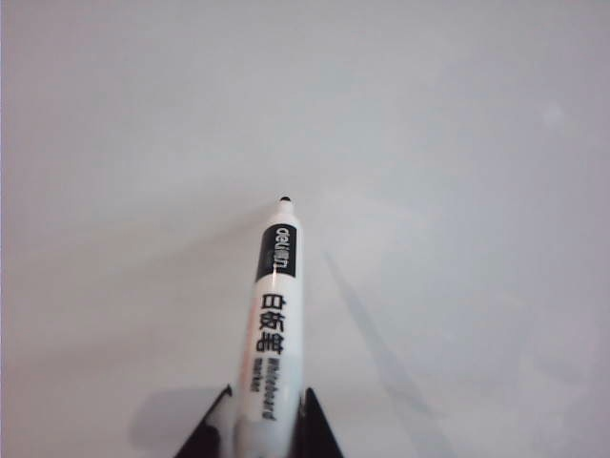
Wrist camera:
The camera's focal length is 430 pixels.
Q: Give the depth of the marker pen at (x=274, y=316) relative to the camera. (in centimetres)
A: 12.0
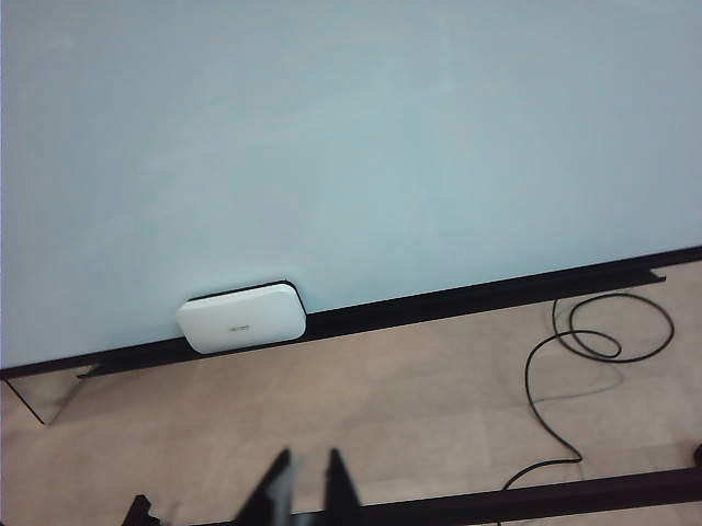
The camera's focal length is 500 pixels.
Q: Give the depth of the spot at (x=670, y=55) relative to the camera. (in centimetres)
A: 36.9
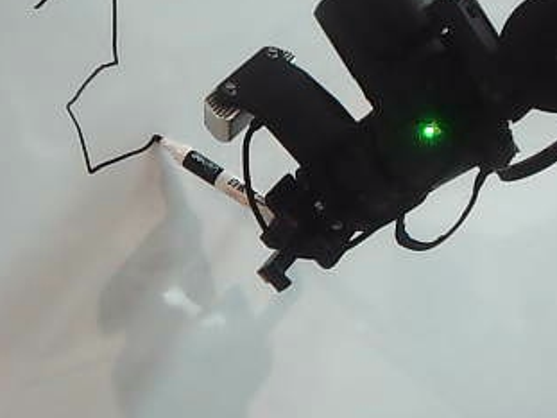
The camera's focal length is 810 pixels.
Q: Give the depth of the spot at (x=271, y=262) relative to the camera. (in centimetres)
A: 45.9
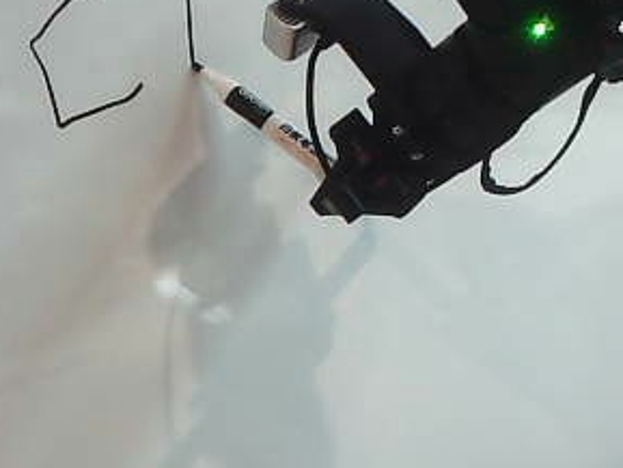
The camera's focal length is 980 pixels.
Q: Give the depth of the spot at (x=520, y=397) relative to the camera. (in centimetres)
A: 77.3
